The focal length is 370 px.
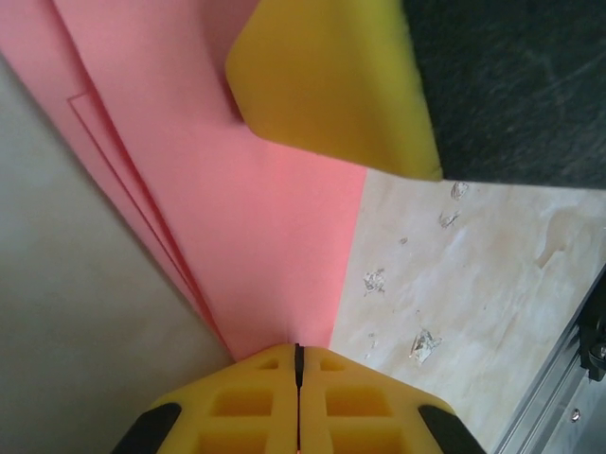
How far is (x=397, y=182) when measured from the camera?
0.11 meters

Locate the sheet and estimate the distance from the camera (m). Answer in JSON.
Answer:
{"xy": [256, 236], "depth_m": 0.083}

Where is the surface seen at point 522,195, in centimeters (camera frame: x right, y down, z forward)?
(9.6, -1.5, 15.7)

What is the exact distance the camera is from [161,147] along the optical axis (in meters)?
0.07

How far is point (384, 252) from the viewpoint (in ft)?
0.36

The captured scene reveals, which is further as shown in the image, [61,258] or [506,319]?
[506,319]

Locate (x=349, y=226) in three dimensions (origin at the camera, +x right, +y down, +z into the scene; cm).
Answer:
(1.4, -0.1, 10.0)

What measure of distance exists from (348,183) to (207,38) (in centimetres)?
4.7

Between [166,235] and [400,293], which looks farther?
[400,293]

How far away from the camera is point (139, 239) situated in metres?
0.07

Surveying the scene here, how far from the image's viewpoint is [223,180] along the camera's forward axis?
7.5 cm

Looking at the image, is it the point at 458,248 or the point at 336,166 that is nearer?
the point at 336,166

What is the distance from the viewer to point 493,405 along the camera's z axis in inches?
7.15

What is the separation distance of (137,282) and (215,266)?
0.050 feet

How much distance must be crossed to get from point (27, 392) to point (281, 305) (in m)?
0.05

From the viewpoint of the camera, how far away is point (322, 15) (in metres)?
0.04

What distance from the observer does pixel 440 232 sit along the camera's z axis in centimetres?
12.6

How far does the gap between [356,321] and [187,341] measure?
2.00 inches
